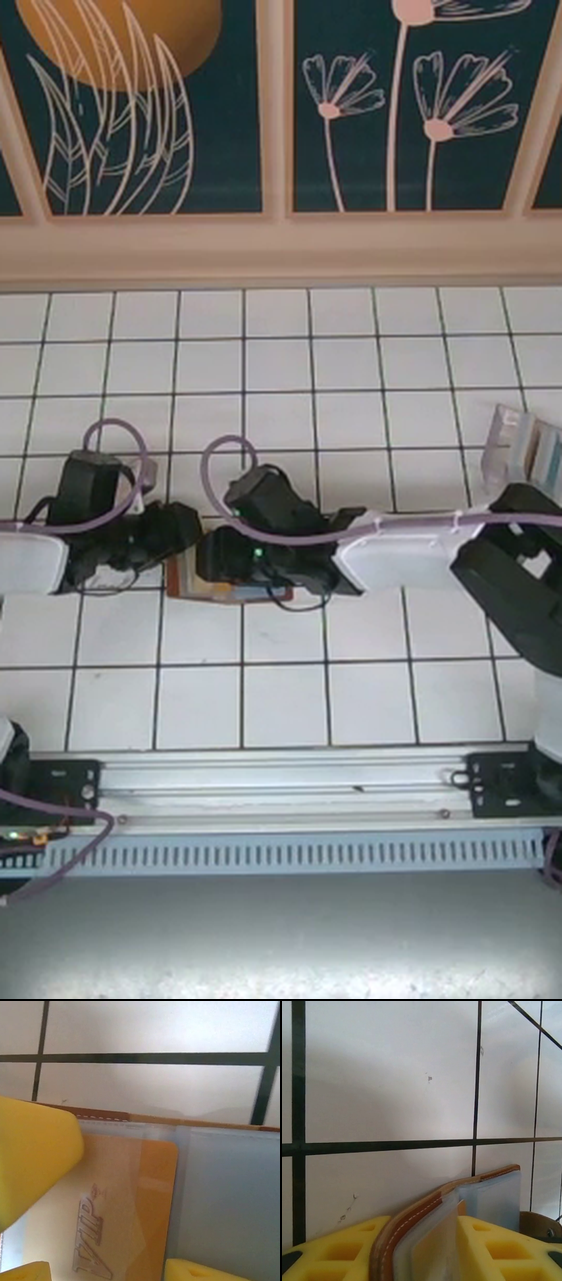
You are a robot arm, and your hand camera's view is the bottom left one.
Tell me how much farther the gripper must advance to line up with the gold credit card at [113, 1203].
2.1 cm.

